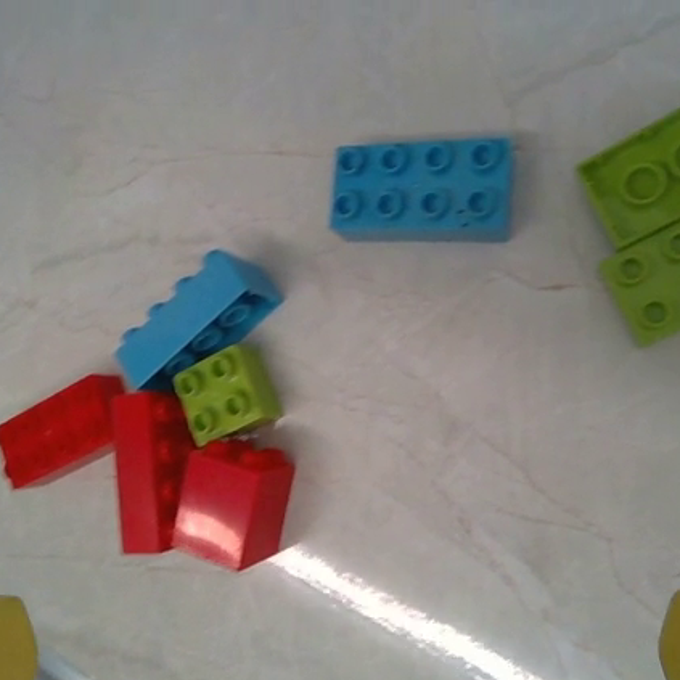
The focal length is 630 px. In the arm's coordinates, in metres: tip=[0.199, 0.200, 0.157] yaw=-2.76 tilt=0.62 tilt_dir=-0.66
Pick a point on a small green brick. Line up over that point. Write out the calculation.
Small green brick: pixel (225, 393)
Going straight down, the gripper lands at: (481, 508)
Error right in the picture ≈ -0.095 m
Error up in the picture ≈ 0.045 m
Picture right, in the arm's axes = (cos(yaw), sin(yaw)) = (cos(-2.76), sin(-2.76)) = (-0.928, -0.372)
Picture up, in the arm's axes = (-sin(yaw), cos(yaw)) = (0.372, -0.928)
Move = error right · picture right + error up · picture up = -0.095 · (-0.928, -0.372) + 0.045 · (0.372, -0.928) = (0.105, -0.006) m
Goal = tip + move = (0.199, 0.200) + (0.105, -0.006) = (0.304, 0.194) m
Length of the move = √(0.105² + (-0.006)²) = 0.105 m
Lined up already (within 0.02 m)? 0.105 ≥ 0.02, so no
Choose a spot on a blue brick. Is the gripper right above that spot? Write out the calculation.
Blue brick: pixel (401, 192)
Going straight down, the gripper lands at: (481, 508)
Error right in the picture ≈ -0.022 m
Error up in the picture ≈ 0.113 m
Picture right, in the arm's axes = (cos(yaw), sin(yaw)) = (cos(-2.76), sin(-2.76)) = (-0.928, -0.372)
Picture up, in the arm's axes = (-sin(yaw), cos(yaw)) = (0.372, -0.928)
Move = error right · picture right + error up · picture up = -0.022 · (-0.928, -0.372) + 0.113 · (0.372, -0.928) = (0.062, -0.097) m
Goal = tip + move = (0.199, 0.200) + (0.062, -0.097) = (0.261, 0.103) m
Length of the move = √(0.062² + (-0.097)²) = 0.115 m
Lined up (within 0.02 m)? 0.115 ≥ 0.02, so no
